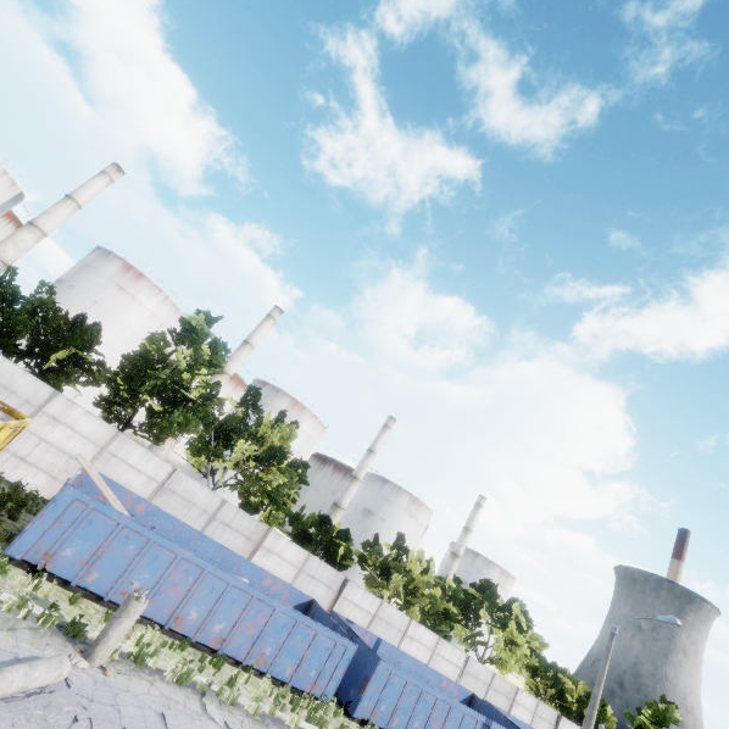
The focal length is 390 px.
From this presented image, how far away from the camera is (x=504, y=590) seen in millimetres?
68836

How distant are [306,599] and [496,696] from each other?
19.5 m

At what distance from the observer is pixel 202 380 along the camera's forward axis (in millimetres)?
21312

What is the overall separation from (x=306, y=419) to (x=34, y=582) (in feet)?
144

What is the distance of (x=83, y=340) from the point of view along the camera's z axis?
21464mm

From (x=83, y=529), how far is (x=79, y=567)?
40.4 inches

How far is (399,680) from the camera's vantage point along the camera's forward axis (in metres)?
15.6

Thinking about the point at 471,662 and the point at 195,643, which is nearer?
the point at 195,643

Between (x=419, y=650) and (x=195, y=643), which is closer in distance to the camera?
(x=195, y=643)

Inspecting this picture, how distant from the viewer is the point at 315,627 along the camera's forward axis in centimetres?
1401

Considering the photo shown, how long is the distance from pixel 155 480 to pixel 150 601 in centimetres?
742

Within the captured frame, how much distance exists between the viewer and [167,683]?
31.6ft

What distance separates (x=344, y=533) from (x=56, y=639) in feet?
69.2

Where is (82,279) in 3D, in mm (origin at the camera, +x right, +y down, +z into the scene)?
(-30848, -9112, 43180)

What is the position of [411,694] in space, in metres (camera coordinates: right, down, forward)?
(1.94, 13.73, 15.79)

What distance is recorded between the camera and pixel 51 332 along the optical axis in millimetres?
21950

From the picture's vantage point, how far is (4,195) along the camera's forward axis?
43.8 meters

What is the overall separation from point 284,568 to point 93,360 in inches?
641

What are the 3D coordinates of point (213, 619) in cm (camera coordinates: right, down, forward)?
(-487, 829, 1242)

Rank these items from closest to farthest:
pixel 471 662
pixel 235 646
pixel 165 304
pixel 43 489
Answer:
pixel 235 646 < pixel 43 489 < pixel 471 662 < pixel 165 304

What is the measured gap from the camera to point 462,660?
85.2 feet

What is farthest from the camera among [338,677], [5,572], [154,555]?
[338,677]

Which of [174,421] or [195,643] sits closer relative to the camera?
[195,643]
